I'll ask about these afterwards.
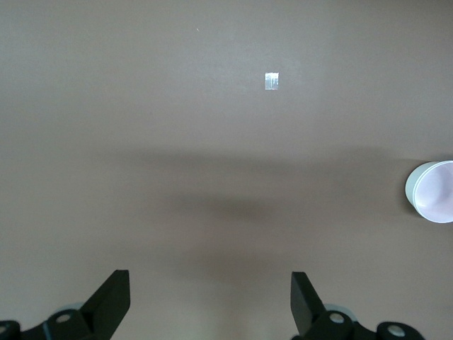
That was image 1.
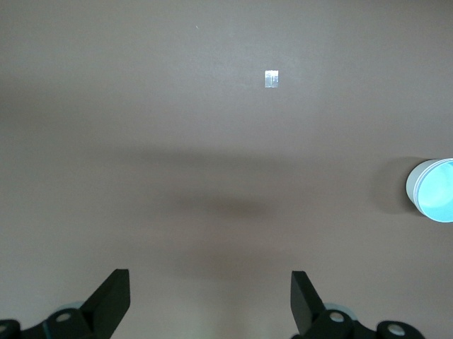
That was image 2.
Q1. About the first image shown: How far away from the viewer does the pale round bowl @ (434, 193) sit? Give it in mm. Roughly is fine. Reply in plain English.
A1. The z-distance from the camera to the pale round bowl @ (434, 193) is 529 mm.

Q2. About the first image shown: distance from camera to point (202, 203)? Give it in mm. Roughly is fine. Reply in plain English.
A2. Seen from the camera, point (202, 203) lies at a depth of 566 mm.

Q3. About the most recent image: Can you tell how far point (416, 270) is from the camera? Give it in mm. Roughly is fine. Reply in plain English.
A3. By my estimate, point (416, 270) is 592 mm from the camera.

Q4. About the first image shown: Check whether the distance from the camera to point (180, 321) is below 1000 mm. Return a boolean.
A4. true

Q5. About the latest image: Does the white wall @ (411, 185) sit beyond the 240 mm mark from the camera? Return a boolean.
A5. true

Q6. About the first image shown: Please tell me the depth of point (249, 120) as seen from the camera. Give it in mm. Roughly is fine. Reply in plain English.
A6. Measured from the camera, point (249, 120) is 521 mm away.

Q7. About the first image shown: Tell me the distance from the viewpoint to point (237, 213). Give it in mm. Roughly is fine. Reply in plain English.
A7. Point (237, 213) appears at a camera distance of 570 mm.

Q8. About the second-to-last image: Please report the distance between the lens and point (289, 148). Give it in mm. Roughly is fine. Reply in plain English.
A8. In camera coordinates, point (289, 148) has a depth of 533 mm.

